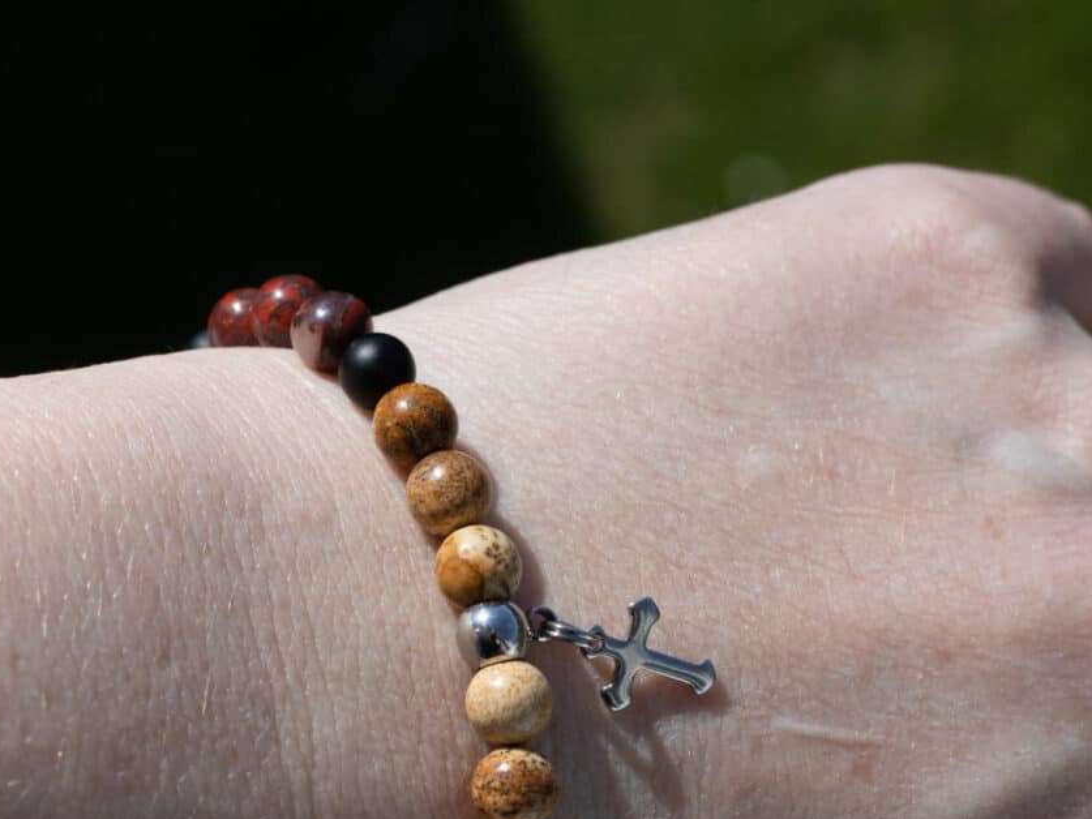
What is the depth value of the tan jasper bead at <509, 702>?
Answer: Approx. 0.216 m
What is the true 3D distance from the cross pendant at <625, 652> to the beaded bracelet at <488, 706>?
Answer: Approx. 0.015 m
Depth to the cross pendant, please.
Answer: Approx. 0.222 m
